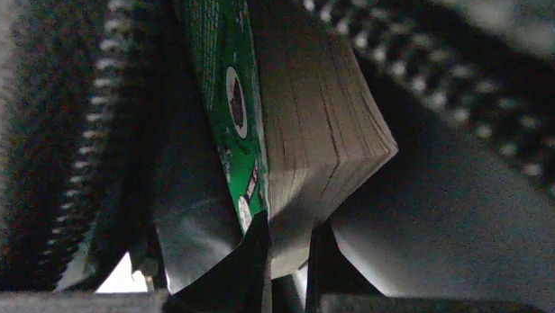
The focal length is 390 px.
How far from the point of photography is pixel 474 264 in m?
0.124

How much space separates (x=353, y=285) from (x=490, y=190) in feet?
0.206

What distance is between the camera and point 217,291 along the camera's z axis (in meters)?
0.077

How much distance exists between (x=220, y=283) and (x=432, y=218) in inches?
3.51

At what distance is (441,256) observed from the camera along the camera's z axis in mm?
136

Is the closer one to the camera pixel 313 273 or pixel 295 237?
pixel 313 273

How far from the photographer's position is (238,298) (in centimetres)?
7.3

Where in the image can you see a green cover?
[218, 74]

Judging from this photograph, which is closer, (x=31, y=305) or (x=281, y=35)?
(x=31, y=305)

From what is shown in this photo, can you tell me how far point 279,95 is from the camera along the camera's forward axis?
10.2cm

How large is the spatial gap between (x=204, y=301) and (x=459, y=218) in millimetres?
93

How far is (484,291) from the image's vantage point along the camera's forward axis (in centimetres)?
12.2

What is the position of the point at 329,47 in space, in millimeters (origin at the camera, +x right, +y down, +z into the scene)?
(15, -30, 110)

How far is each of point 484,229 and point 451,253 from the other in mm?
18

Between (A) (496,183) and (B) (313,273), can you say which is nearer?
(B) (313,273)

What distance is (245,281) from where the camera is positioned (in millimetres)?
84

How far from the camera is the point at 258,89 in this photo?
102 mm

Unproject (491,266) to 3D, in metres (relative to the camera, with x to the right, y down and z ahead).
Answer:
(0.069, 0.035, 0.118)
